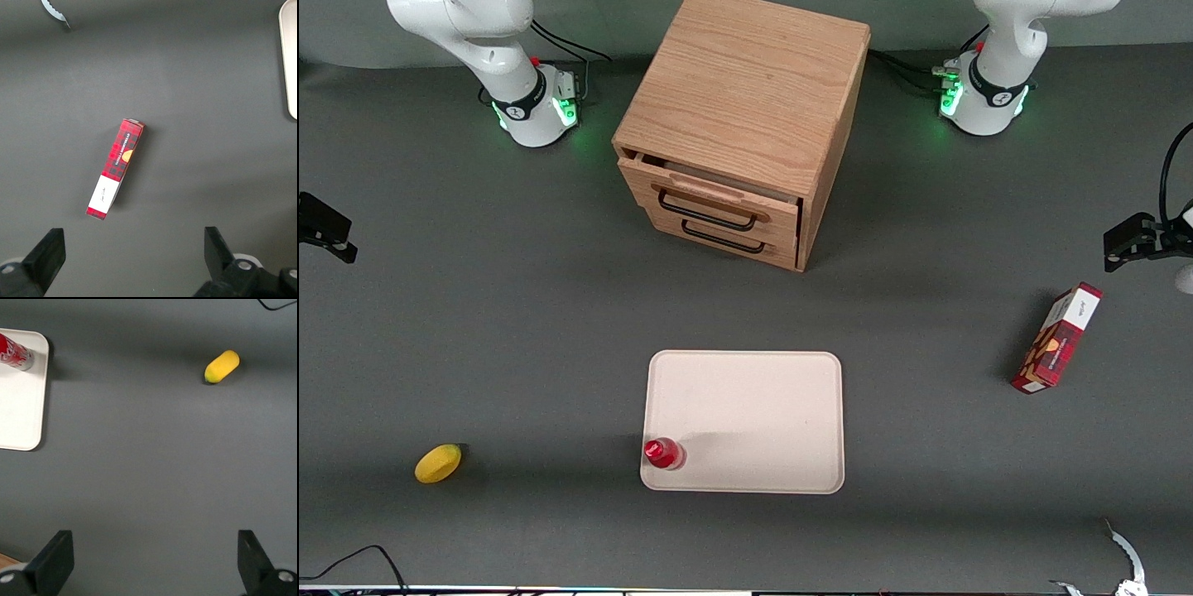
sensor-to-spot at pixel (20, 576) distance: 0.103 m.
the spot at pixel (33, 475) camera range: 0.667 m.
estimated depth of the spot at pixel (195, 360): 0.626 m.
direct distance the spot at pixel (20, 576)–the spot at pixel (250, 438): 0.600 m.
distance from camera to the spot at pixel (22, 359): 0.600 m.
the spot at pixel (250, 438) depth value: 0.630 m.
